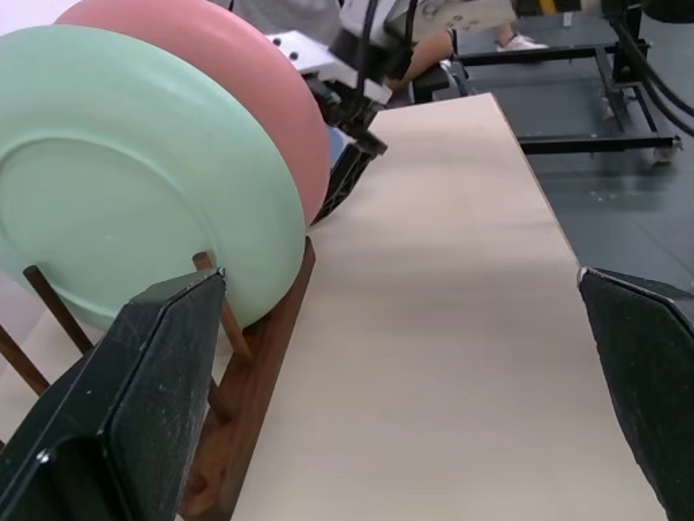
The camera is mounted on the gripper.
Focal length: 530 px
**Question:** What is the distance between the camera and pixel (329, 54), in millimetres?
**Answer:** The distance from the camera to pixel (329, 54) is 371 millimetres.

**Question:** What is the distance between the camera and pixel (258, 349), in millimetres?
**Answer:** The distance from the camera to pixel (258, 349) is 315 millimetres.

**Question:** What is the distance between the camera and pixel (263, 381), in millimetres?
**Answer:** The distance from the camera to pixel (263, 381) is 297 millimetres.

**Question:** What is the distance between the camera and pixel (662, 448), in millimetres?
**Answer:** The distance from the camera to pixel (662, 448) is 75 millimetres.

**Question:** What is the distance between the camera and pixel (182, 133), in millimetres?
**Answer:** The distance from the camera to pixel (182, 133) is 246 millimetres.

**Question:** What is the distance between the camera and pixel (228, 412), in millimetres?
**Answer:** The distance from the camera to pixel (228, 412) is 274 millimetres.

